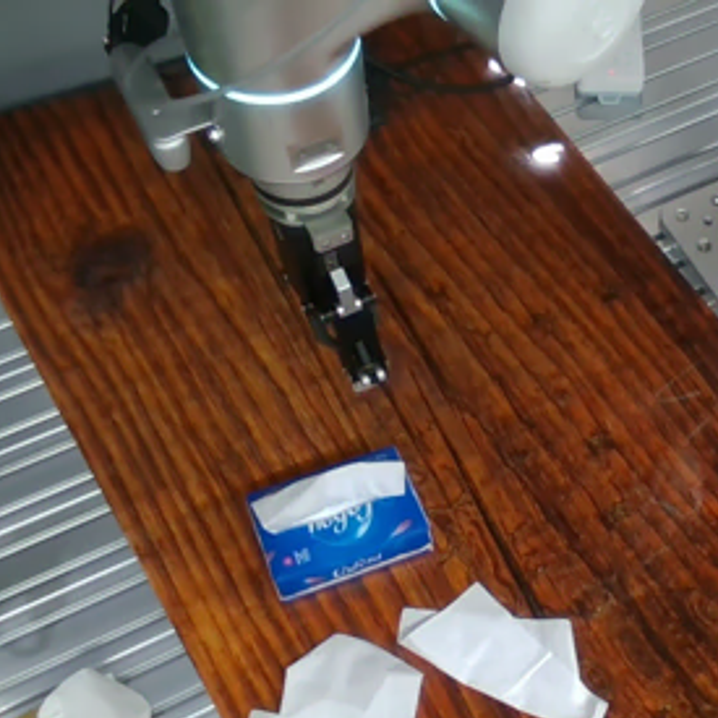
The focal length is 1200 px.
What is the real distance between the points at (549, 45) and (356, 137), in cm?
16.8
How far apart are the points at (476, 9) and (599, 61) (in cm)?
7.7
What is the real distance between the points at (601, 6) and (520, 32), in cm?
4.7
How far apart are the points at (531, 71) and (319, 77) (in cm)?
12.5
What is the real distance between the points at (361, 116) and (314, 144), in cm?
4.1
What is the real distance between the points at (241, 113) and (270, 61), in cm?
5.6
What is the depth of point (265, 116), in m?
0.693
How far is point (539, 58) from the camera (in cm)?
63.0
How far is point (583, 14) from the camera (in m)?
0.621
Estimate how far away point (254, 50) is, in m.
0.646
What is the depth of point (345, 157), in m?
0.744
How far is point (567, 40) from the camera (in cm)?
62.8
